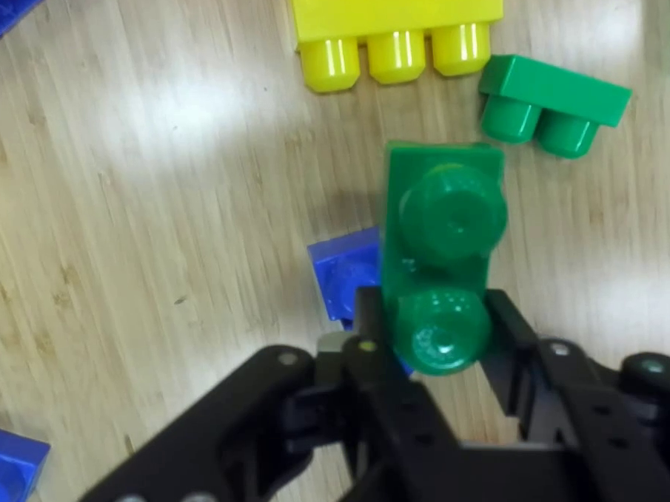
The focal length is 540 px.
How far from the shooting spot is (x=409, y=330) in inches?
5.80

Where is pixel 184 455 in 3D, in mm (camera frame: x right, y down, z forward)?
(-25, 34, 89)

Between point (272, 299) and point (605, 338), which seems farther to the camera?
point (605, 338)

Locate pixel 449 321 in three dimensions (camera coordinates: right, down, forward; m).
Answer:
(0.031, 0.019, 0.146)

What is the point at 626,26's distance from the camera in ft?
0.94

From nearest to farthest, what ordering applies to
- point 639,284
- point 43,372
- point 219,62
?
point 219,62
point 43,372
point 639,284

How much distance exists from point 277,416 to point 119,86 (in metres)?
0.21

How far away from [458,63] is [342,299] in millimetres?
124

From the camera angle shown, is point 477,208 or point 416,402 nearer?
point 416,402

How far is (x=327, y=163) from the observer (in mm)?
284

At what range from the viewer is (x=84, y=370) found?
291mm

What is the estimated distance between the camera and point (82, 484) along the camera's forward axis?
11.97 inches

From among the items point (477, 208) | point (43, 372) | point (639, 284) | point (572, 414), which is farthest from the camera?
point (639, 284)

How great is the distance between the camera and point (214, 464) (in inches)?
3.43

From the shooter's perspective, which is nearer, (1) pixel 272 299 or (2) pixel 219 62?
(2) pixel 219 62

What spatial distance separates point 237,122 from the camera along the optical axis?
0.902 feet

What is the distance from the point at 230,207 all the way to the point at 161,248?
42mm

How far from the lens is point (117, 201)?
0.28m

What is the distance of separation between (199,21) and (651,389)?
0.800 feet

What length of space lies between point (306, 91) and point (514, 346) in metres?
0.18

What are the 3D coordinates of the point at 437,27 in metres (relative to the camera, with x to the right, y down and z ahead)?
(0.047, -0.102, 0.250)

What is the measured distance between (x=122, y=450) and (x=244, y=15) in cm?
24.1

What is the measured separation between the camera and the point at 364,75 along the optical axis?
0.28 meters
